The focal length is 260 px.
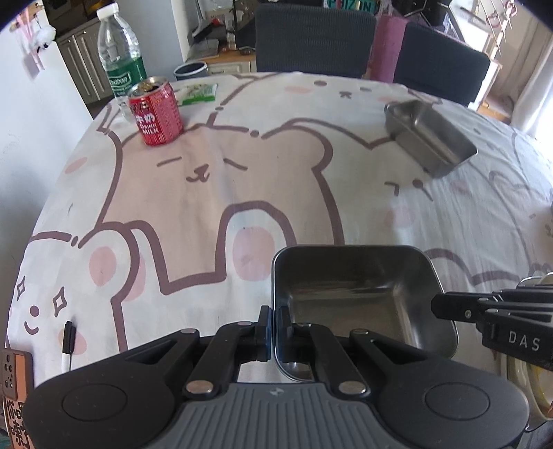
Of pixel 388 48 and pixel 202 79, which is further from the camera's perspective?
pixel 388 48

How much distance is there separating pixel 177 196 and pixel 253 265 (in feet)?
0.426

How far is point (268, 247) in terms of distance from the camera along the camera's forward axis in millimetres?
258

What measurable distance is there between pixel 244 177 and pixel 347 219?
5.07 inches

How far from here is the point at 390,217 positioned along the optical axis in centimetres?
27.5

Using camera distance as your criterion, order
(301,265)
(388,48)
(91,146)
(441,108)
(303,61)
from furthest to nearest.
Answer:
(388,48), (303,61), (441,108), (91,146), (301,265)

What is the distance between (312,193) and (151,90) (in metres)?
0.252

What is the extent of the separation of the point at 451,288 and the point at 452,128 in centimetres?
25.6

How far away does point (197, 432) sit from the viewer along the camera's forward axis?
4.4 cm

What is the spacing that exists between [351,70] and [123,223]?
866 millimetres

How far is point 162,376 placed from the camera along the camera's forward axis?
61 millimetres

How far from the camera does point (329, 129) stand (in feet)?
1.122

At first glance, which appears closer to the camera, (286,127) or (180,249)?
(180,249)

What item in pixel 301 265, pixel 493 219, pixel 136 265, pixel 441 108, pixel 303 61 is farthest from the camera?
pixel 303 61

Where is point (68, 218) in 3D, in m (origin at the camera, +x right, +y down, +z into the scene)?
(-0.293, -0.049, 0.278)

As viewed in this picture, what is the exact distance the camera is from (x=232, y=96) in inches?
15.08

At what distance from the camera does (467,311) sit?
131 millimetres

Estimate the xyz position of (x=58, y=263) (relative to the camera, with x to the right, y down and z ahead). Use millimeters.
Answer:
(-280, 15, 247)

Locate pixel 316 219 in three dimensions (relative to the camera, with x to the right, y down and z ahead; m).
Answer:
(0.044, -0.035, 0.273)

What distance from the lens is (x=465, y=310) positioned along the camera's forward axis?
0.437ft

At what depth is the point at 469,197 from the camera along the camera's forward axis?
294 mm

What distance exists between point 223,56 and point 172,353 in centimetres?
214.9

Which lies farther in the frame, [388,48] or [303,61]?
[388,48]
